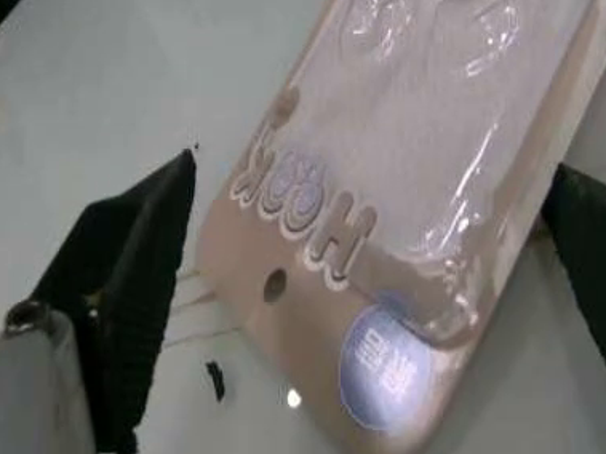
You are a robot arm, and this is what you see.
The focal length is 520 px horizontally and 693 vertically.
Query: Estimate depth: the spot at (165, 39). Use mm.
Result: ~284 mm
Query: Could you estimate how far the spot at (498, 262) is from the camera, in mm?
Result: ~107 mm
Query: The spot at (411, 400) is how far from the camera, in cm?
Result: ~10.7 cm
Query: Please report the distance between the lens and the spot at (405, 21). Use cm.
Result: ~14.3 cm
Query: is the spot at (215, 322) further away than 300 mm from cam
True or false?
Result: false
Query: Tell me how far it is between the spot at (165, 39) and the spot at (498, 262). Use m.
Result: ~0.227 m
